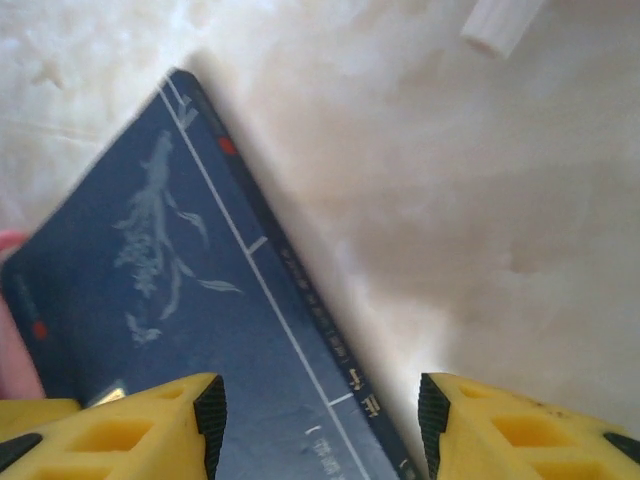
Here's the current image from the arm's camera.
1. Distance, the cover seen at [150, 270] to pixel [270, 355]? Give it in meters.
0.054 m.
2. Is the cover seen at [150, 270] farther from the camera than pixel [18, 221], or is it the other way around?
Pixel [18, 221].
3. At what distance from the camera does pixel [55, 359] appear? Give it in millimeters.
160 mm.
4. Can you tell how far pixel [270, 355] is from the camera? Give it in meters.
0.115 m.
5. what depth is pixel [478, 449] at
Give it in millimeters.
61 mm.
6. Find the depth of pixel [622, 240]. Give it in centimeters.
8.1 cm.
